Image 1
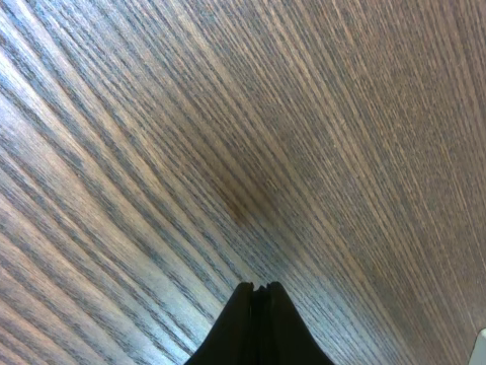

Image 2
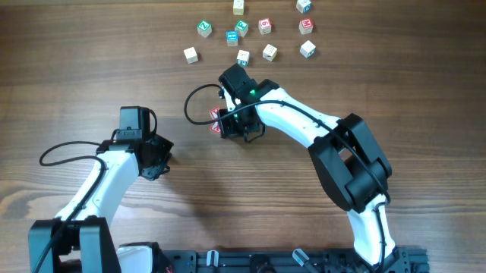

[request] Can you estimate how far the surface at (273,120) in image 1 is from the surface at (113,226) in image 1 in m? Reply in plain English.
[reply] Best guess: 0.057 meters.
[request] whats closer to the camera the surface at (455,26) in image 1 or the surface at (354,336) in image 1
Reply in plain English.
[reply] The closer one is the surface at (455,26) in image 1.
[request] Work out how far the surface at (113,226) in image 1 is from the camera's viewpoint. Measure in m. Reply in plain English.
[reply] It's roughly 0.099 meters from the lens.
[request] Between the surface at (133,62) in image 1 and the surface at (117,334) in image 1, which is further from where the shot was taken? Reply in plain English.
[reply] Probably the surface at (117,334) in image 1.
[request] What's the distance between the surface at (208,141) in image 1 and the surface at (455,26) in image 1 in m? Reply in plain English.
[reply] Roughly 0.084 meters.
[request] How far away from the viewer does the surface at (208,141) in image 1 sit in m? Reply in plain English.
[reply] The depth is 0.096 meters.
